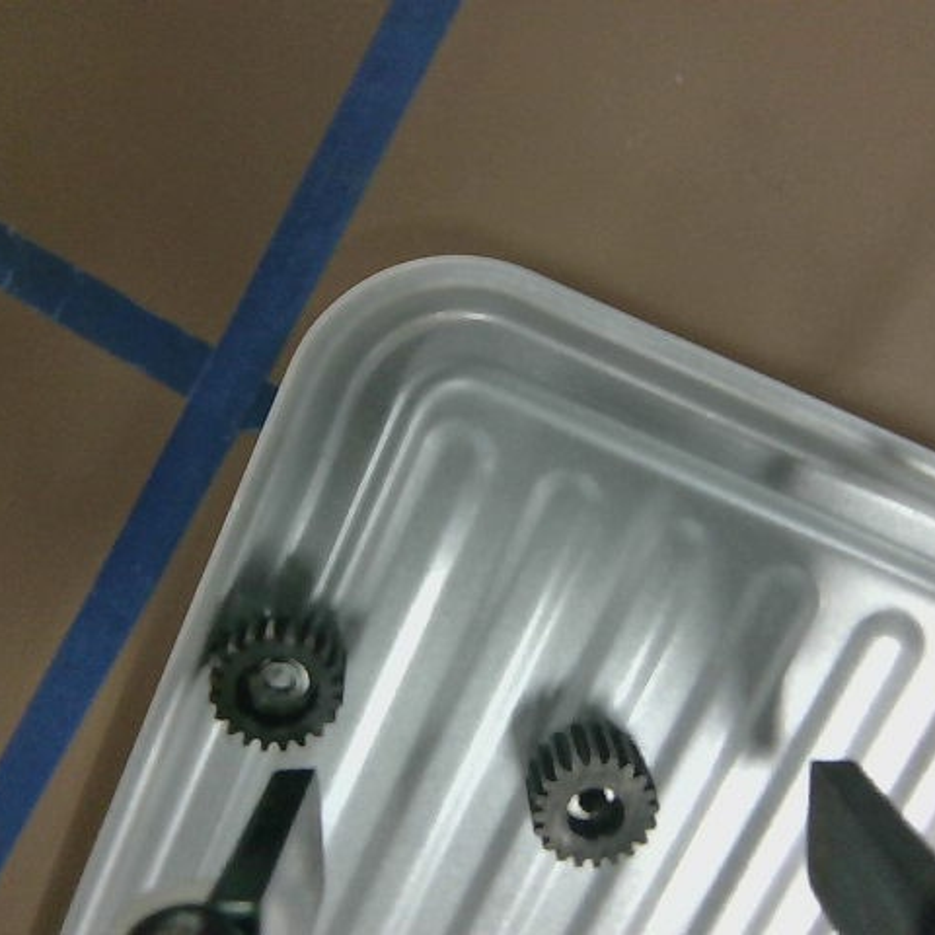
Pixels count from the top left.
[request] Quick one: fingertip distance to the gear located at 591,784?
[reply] 1.5 cm
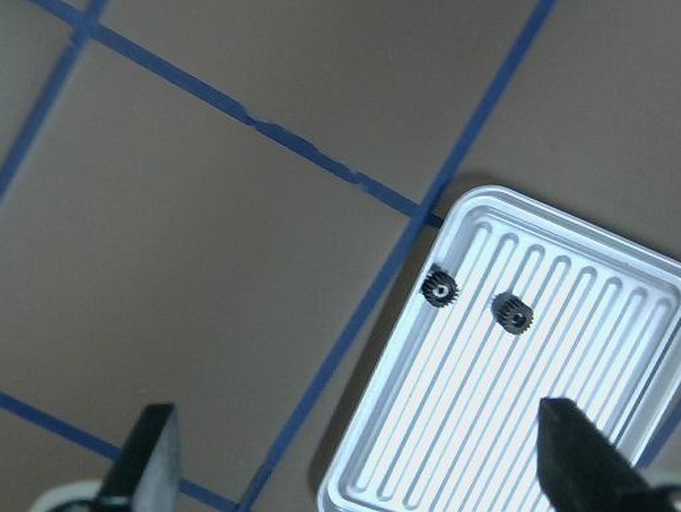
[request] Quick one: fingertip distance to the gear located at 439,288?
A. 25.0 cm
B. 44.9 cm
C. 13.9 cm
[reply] A
